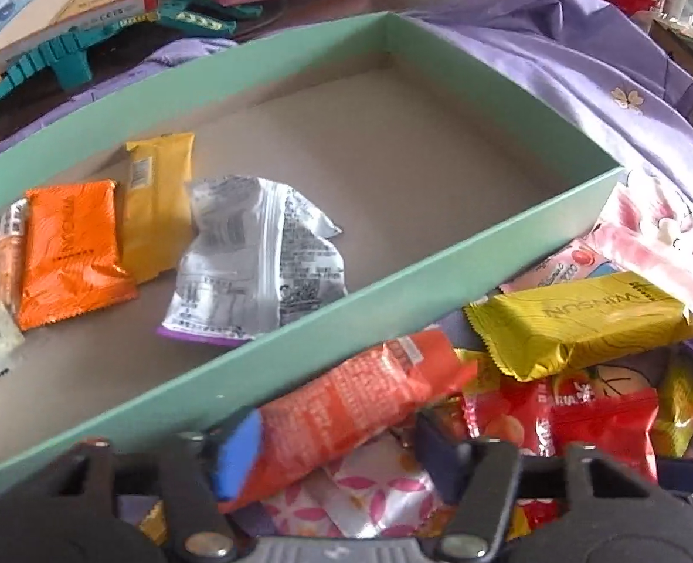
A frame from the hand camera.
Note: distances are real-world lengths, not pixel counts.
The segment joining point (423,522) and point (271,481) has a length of 2.3 in.
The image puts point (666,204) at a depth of 10.7 in.
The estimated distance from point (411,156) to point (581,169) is 4.5 in.
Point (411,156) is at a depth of 11.4 in.
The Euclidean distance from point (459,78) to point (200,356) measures 10.4 in.
